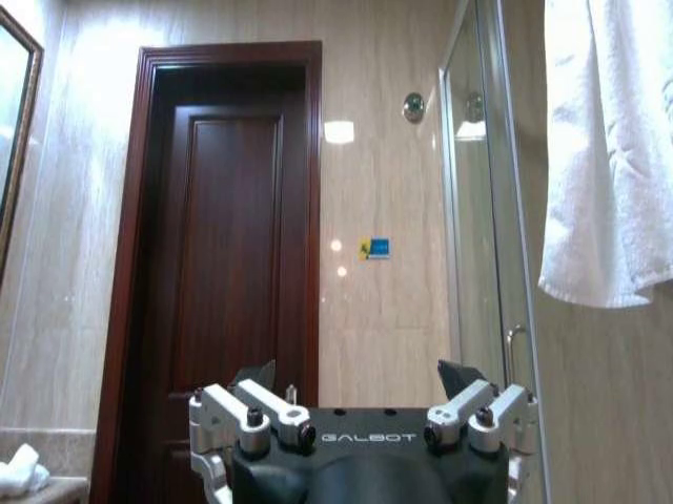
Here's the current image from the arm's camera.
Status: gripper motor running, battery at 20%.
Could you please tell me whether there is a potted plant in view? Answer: No, there isn't.
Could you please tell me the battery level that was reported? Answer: 20%
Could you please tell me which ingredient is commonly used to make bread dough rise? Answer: Yeast
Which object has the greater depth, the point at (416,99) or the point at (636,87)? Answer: The point at (416,99).
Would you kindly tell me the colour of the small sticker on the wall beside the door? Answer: Mostly blue, with some yellow
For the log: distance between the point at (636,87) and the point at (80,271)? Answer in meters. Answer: 1.8m.
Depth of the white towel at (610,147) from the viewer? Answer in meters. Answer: 0.6m.
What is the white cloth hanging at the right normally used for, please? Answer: Drying the body or hands
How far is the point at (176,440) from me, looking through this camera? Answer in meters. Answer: 1.3m.
